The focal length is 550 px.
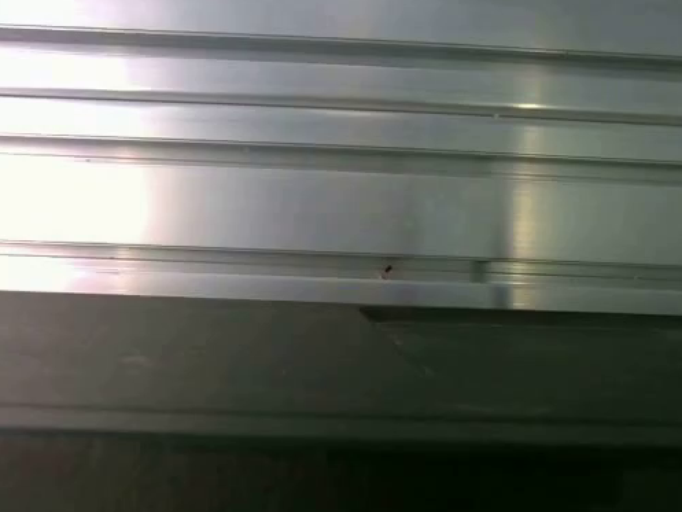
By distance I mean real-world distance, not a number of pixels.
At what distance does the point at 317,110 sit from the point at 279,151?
0.021 metres

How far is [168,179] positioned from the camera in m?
0.206

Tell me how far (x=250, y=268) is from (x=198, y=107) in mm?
63

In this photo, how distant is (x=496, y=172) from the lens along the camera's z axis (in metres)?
0.216

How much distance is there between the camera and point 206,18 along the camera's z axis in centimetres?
19.9

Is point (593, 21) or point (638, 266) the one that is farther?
point (638, 266)

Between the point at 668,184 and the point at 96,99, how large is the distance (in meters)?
0.223

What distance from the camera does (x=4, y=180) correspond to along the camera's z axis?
205mm

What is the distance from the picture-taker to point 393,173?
0.211 metres

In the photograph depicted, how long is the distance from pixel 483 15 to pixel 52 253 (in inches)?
7.31

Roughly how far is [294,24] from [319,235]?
7.7cm

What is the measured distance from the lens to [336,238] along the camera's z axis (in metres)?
0.215

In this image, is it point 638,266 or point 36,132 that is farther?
point 638,266

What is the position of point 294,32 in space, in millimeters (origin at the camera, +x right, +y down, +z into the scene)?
(-17, -81, 200)

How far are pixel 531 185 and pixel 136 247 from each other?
15.8 centimetres

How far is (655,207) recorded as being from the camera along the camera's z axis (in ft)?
0.722

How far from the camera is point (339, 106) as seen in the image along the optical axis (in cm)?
20.3

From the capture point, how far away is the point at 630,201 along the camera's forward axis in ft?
0.721

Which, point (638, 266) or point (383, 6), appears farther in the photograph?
point (638, 266)

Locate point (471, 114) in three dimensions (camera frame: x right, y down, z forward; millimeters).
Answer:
(48, -52, 205)

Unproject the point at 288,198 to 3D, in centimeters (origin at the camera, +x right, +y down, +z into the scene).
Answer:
(-2.0, -2.2, 20.9)
